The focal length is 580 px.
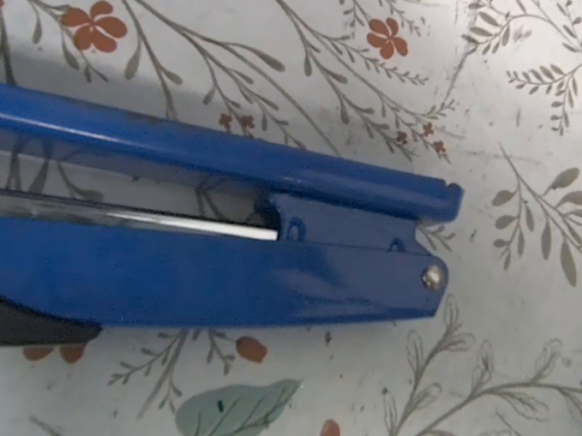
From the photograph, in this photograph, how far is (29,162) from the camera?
0.513 feet

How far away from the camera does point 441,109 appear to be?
19.0 cm

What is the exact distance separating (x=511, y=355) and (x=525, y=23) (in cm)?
11.3

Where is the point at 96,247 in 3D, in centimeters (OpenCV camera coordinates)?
(-4.1, 0.5, 13.1)

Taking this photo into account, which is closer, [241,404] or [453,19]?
[241,404]

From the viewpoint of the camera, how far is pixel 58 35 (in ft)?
0.540

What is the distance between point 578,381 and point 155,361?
130 millimetres

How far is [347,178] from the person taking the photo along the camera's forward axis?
141 millimetres

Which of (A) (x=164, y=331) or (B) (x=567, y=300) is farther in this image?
(B) (x=567, y=300)

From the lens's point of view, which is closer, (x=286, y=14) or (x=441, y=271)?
(x=441, y=271)

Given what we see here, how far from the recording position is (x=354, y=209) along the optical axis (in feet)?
0.482

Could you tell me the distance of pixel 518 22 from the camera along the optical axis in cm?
20.5

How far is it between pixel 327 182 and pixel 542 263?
0.091m

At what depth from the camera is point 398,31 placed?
0.628 feet

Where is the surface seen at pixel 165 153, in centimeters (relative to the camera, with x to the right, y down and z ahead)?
(-2.7, -1.4, 13.1)

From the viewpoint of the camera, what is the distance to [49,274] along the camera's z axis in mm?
128

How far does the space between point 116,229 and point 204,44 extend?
0.221 ft

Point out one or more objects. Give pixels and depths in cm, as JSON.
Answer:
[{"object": "blue stapler", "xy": [144, 270], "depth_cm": 13.2}]
